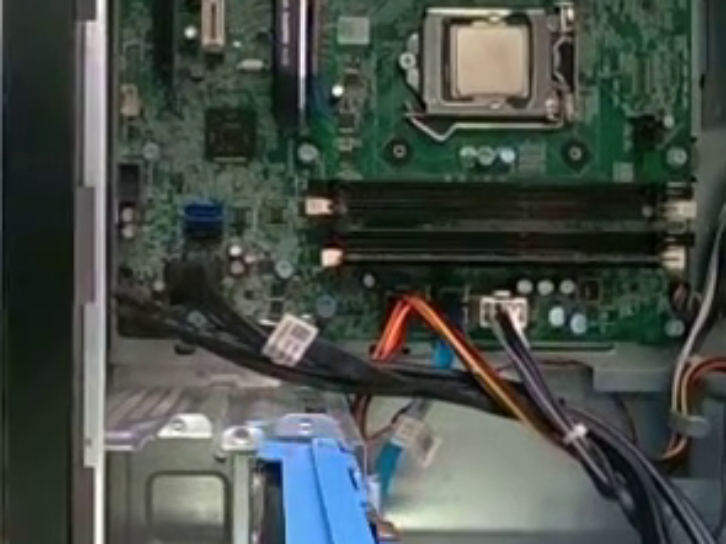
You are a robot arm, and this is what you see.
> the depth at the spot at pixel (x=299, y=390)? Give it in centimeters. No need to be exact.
39
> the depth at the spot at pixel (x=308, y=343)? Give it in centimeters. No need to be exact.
34
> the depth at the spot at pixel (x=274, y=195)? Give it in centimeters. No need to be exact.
41
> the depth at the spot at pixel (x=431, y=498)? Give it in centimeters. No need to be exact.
44
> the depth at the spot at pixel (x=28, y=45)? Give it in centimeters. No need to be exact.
25
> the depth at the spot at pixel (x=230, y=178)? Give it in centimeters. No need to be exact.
41
